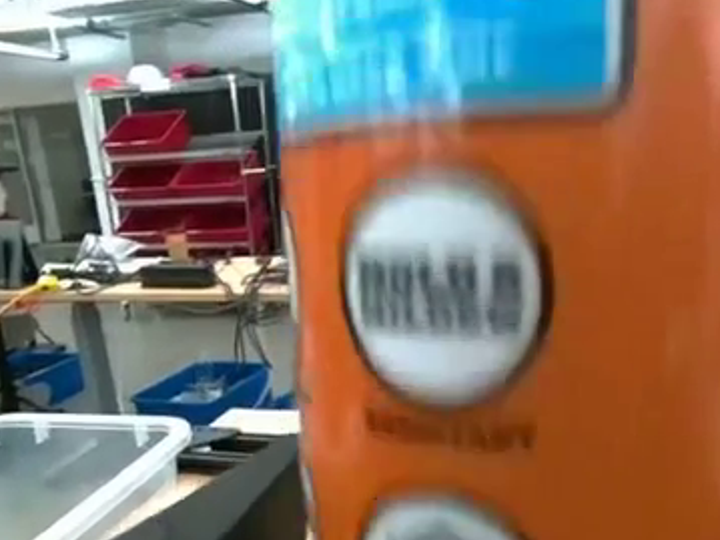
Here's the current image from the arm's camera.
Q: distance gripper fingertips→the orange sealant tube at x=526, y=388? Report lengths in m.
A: About 0.052 m from the orange sealant tube at x=526, y=388.
